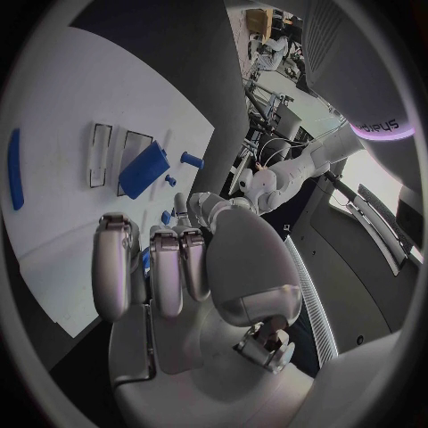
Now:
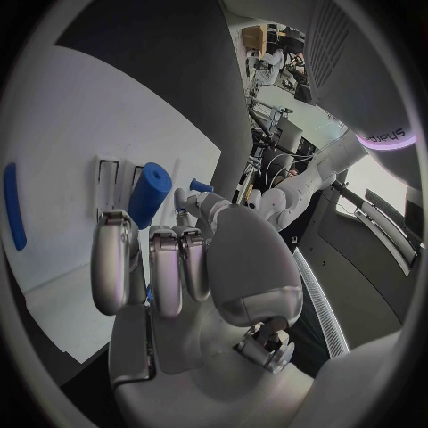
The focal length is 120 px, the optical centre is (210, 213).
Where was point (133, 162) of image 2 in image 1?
[125, 128]
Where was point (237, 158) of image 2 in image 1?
[232, 138]
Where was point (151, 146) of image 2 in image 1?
[143, 115]
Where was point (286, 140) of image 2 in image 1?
[284, 127]
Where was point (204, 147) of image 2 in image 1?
[197, 122]
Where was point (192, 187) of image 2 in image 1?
[183, 160]
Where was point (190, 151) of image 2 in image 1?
[182, 123]
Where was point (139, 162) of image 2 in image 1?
[131, 127]
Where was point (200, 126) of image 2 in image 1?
[193, 100]
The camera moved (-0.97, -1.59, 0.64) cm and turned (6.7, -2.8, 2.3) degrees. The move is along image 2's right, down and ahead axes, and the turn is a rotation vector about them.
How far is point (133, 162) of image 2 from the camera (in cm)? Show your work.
Match in image 1: (125, 128)
Lens distortion: too large to triangulate
Depth ~ 11.2 cm
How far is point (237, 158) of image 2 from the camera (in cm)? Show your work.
Match in image 1: (232, 138)
Lens distortion: too large to triangulate
Depth ~ 48.2 cm
